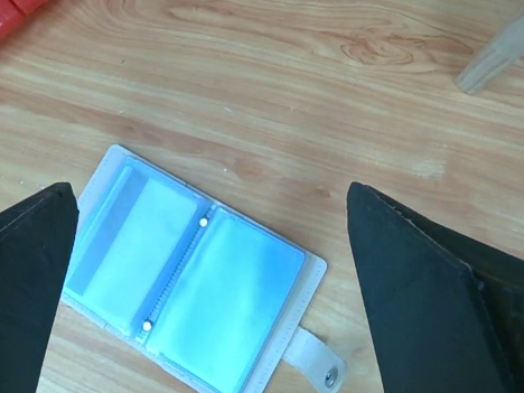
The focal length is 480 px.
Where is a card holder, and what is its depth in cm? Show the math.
Pixel: (187, 280)
Opposite edges: (141, 352), (224, 205)
Span in the image = sqrt((224 - 141)^2 + (352 - 205)^2) = 169 px
Physical span ≈ 10.2 cm
Distance = focal length * physical span / span in the image = 480 * 10.2 / 169 = 29.0 cm
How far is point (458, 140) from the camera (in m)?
0.298
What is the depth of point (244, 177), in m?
0.312
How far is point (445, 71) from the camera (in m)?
0.309
